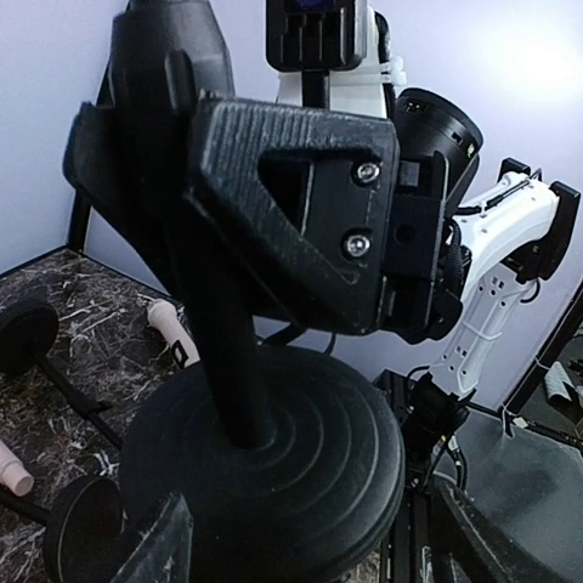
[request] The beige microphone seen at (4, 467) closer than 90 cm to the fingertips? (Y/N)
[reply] Y
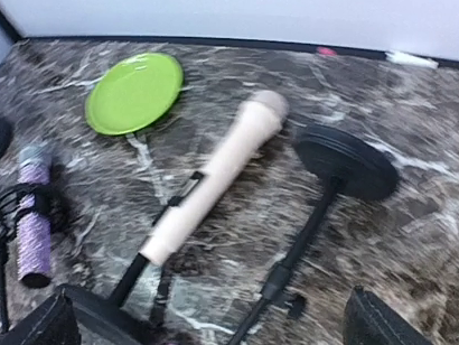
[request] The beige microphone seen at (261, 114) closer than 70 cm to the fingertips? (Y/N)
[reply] Y
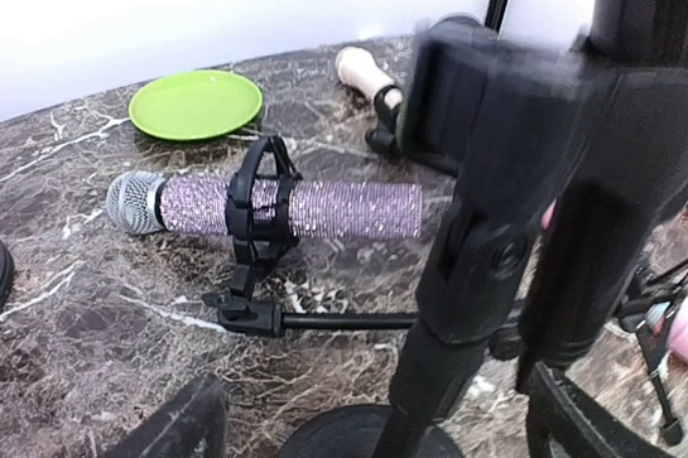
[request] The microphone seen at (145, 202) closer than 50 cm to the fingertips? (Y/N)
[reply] Y
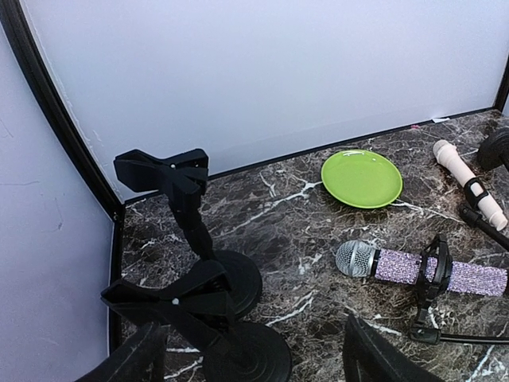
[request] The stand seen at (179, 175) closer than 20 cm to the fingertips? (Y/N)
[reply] Y
